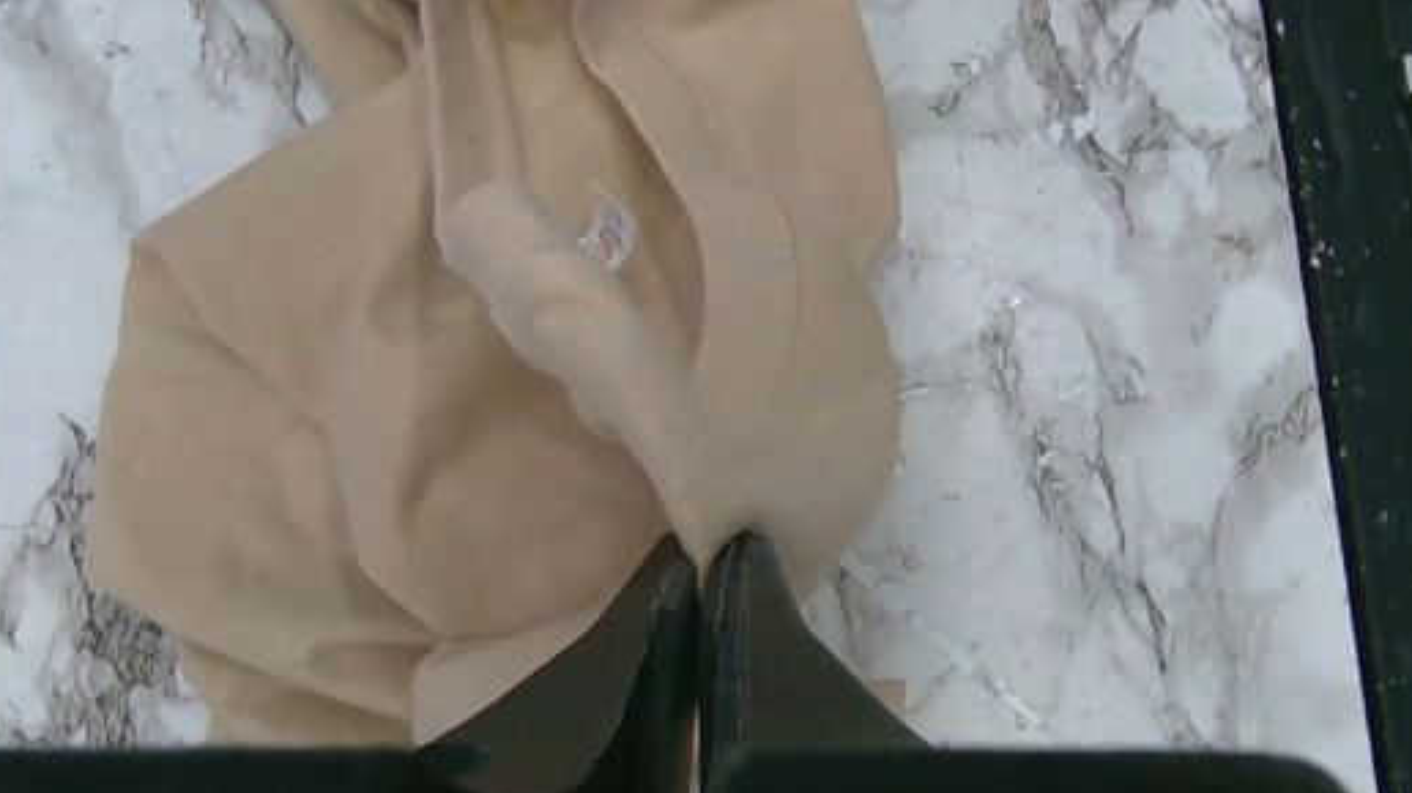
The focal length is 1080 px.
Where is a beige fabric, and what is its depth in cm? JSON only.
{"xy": [403, 433], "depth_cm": 28.5}
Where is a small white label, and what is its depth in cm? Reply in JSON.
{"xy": [617, 236], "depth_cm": 29.7}
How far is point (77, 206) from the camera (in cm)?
36.1
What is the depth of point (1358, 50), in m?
0.399
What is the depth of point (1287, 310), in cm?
37.4
